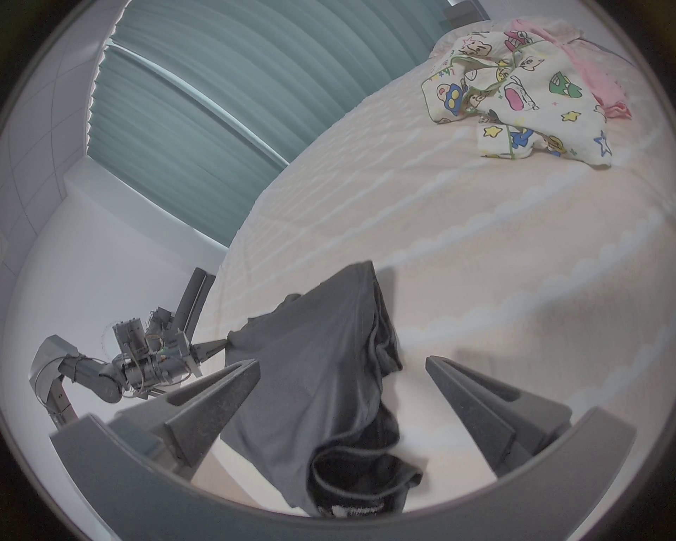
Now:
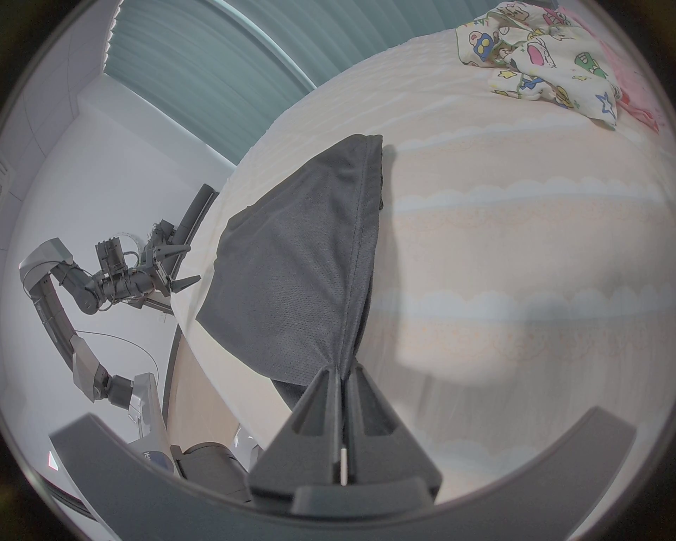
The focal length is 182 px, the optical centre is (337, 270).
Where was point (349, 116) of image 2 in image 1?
[336, 203]
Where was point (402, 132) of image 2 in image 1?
[406, 228]
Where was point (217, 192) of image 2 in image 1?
[210, 276]
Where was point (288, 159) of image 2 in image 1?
[283, 254]
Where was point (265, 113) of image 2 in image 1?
[245, 194]
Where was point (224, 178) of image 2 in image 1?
[216, 262]
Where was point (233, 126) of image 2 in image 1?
[217, 209]
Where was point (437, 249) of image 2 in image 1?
hidden
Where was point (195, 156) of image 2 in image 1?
[184, 241]
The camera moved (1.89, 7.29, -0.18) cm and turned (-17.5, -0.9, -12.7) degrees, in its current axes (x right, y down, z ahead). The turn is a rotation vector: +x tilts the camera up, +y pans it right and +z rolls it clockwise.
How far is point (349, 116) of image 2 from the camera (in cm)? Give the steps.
Same point in image 1: (336, 203)
Lens distortion: too large to triangulate
Estimated depth ≈ 27.5 cm
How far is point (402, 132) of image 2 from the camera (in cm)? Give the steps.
Same point in image 1: (406, 228)
Lens distortion: too large to triangulate
Estimated depth ≈ 16.8 cm
